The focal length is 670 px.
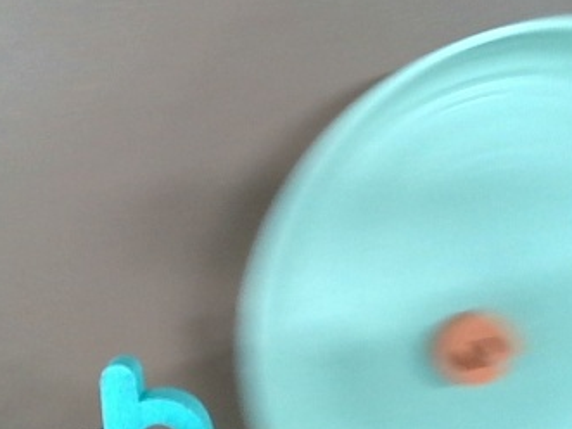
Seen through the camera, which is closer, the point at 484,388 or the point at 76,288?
the point at 76,288

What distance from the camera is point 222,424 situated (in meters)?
0.240

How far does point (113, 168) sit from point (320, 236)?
0.073 metres

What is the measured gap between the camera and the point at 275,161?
9.02 inches

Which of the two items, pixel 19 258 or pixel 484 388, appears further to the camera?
pixel 484 388

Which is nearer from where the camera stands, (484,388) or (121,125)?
(121,125)

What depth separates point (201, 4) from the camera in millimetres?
218

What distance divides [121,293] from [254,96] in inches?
3.20

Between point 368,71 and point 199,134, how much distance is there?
2.38 inches

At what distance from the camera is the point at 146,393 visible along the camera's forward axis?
0.501 ft

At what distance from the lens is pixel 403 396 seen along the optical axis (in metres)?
0.242

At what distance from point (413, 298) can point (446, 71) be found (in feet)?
0.252

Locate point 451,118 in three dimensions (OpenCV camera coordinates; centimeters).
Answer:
(5.3, -3.1, 22.7)

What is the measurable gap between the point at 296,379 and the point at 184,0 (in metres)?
0.131

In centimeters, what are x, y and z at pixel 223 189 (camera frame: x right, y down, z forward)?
(-2.2, -0.8, 22.7)

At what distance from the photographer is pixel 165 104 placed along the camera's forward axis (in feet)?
0.723

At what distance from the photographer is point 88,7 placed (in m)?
0.212

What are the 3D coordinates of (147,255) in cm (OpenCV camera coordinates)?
(-4.8, 1.4, 22.6)

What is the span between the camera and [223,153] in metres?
0.226

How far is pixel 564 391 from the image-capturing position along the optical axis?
10.01 inches

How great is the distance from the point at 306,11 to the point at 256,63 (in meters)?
0.024
